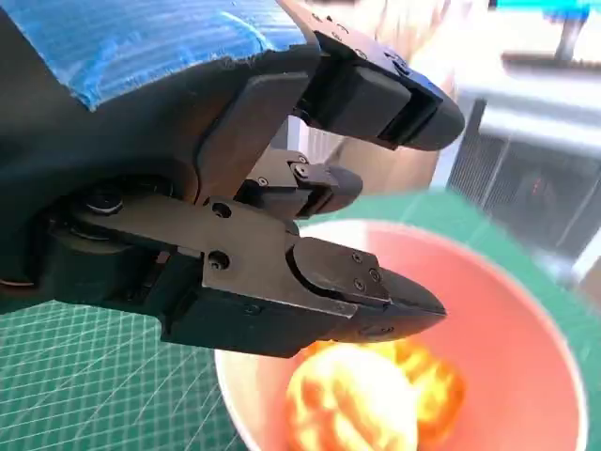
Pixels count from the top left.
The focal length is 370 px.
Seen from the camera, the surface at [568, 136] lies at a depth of 894 millimeters.
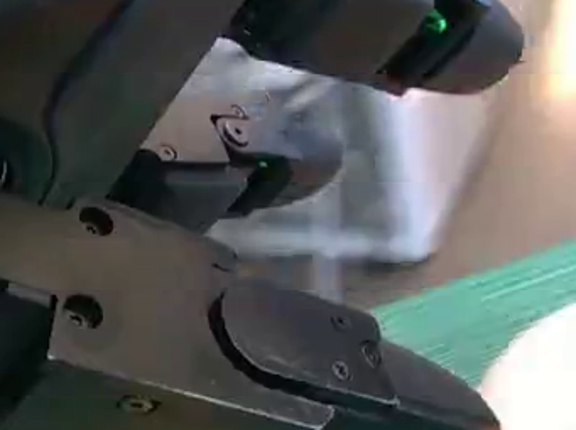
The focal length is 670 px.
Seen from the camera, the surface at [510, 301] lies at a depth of 466 millimeters.
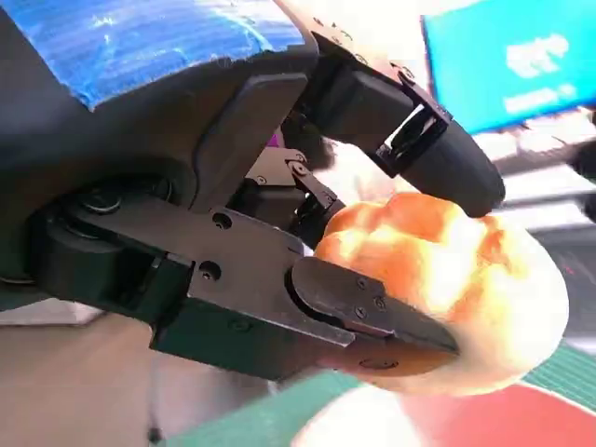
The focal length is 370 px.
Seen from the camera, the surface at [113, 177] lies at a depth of 61 millimeters.
